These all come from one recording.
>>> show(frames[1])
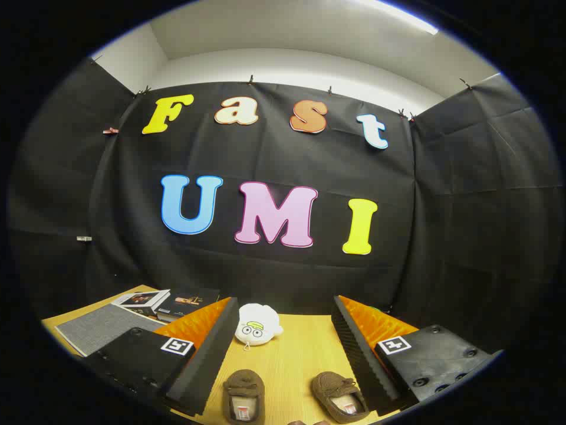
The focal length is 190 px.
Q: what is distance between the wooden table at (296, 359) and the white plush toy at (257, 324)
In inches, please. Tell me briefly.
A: Best guess: 6.8 inches.
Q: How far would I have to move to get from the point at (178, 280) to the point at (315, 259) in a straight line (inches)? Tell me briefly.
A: Roughly 27.0 inches in a straight line.
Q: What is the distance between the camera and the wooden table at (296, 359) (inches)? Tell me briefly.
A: 15.2 inches, roughly.
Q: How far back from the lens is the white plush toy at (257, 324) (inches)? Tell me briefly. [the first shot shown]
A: Close to 18.7 inches.
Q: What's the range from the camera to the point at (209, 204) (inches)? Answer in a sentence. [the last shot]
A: It's about 33.8 inches away.
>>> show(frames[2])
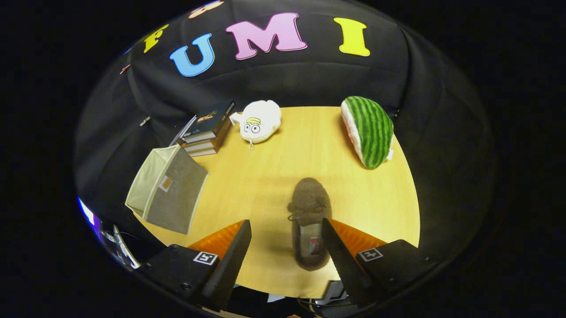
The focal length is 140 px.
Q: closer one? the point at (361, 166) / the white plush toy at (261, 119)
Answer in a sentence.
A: The point at (361, 166) is nearer the lens.
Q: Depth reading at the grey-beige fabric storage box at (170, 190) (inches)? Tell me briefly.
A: Roughly 11.8 inches.
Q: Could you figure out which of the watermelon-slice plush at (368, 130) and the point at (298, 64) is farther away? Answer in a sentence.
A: The point at (298, 64) is further.
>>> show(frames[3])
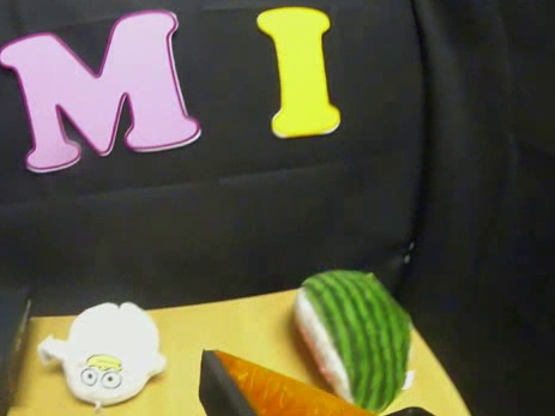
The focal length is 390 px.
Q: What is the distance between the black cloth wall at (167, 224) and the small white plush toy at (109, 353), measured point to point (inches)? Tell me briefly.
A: Estimated: 15.1 inches.
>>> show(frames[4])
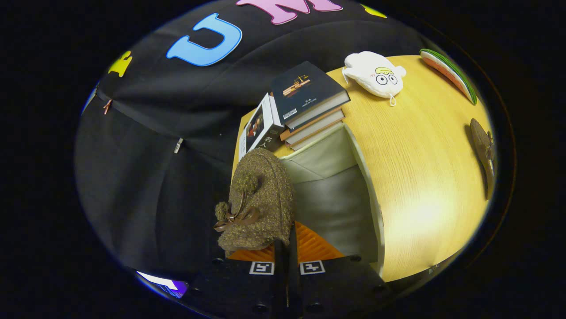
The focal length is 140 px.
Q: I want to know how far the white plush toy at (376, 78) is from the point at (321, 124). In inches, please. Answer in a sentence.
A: It comes to 8.4 inches.
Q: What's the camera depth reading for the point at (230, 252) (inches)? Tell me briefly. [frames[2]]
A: Roughly 3.1 inches from the viewpoint.
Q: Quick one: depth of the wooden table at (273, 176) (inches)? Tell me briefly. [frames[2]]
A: Close to 16.5 inches.
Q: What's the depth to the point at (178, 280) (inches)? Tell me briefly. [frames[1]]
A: 31.8 inches or so.
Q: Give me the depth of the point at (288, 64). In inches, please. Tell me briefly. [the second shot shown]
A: Close to 21.4 inches.
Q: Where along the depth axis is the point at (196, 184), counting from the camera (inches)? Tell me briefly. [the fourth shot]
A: Estimated at 31.6 inches.
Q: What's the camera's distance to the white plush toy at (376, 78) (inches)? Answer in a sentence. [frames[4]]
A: I'd say 9.6 inches.
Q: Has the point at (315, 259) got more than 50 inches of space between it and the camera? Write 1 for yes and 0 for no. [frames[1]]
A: 0
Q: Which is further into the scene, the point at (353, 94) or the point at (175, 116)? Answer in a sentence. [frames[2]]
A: The point at (175, 116) is the farther one.
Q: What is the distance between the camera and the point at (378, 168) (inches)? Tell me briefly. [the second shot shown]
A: About 14.1 inches.
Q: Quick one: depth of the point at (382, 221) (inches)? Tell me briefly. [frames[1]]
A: Around 36.4 inches.
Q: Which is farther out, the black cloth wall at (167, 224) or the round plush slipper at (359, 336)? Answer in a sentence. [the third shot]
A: The black cloth wall is the farther one.
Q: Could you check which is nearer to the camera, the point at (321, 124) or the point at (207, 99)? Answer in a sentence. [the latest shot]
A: The point at (321, 124) is closest.
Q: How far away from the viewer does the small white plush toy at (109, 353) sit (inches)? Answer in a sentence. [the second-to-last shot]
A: I'd say 19.2 inches.
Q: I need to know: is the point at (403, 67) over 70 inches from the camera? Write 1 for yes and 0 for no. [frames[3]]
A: 0
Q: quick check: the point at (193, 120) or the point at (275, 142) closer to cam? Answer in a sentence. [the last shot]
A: The nearer one is the point at (275, 142).
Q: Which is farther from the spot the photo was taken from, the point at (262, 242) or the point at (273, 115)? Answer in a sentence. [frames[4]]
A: It would be the point at (273, 115).
